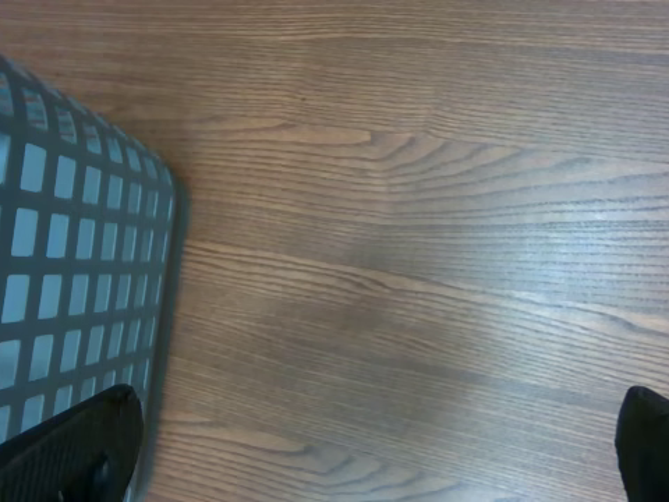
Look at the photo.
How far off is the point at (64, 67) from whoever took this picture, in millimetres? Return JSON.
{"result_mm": 503}
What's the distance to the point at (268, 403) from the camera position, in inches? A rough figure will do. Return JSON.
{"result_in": 16}
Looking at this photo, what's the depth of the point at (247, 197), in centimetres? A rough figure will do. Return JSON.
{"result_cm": 43}
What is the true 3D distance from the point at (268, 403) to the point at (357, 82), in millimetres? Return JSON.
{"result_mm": 302}
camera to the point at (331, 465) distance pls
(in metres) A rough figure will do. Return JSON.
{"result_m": 0.40}
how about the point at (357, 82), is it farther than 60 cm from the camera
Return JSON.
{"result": false}
